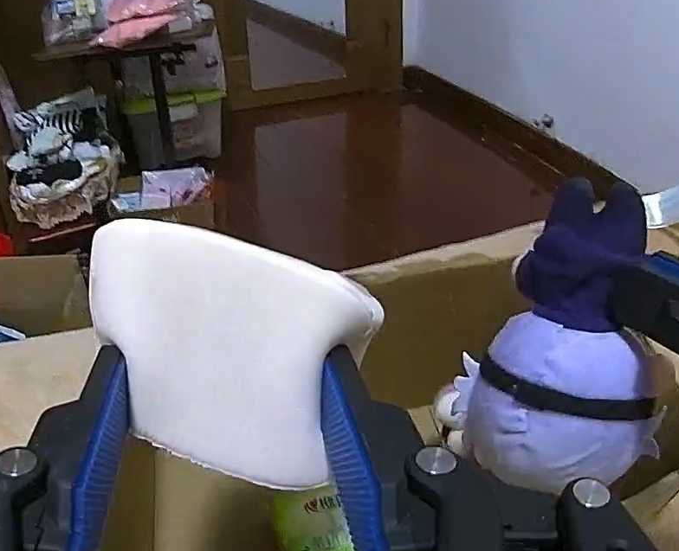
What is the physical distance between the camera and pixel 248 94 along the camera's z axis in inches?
74.39

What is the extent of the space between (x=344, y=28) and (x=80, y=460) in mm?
2086

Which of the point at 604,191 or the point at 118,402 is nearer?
the point at 118,402

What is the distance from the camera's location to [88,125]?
3.878ft

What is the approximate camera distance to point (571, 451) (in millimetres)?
146

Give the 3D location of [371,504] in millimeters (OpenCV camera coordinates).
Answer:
(6, 35, 78)

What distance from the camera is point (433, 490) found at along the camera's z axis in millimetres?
77

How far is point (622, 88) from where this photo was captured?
1232 mm

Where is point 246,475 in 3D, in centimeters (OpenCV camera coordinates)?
(-2.0, 4.6, 11.6)

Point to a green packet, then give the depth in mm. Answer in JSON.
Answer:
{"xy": [324, 541], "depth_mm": 202}

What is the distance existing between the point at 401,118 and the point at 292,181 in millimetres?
638

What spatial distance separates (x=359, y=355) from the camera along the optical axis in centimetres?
12.4

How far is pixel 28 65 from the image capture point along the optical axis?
1.13 metres

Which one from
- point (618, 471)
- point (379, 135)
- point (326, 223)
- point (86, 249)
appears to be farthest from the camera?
point (379, 135)

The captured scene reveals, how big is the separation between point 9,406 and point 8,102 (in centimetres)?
111.4

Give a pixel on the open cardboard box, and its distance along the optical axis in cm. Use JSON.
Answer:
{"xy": [415, 282], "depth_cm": 25.8}

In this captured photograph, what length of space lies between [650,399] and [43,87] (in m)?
1.45

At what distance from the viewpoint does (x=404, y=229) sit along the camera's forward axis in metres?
1.36

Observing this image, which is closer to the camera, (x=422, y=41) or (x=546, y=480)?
(x=546, y=480)
